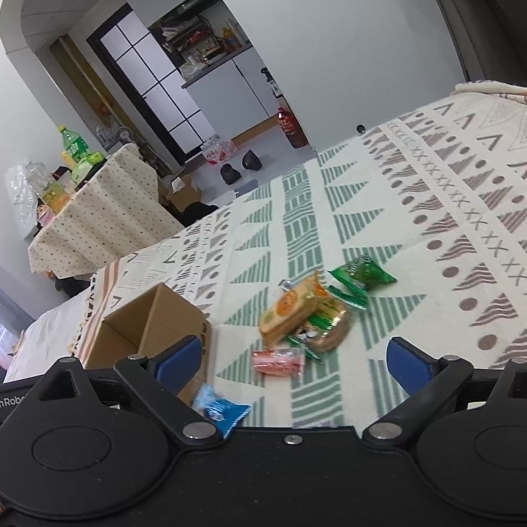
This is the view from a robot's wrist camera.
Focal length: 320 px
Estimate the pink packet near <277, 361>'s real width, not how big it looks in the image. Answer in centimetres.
2.9 centimetres
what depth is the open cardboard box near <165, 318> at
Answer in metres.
The depth is 0.336 metres.
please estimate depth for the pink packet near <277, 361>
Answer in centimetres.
Close to 30.1 centimetres.
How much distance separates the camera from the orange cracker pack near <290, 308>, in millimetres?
322 millimetres from the camera.
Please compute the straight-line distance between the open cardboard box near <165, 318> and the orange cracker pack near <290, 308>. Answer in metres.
I'd say 0.144 metres.
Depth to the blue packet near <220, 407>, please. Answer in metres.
It's about 0.290 metres away.
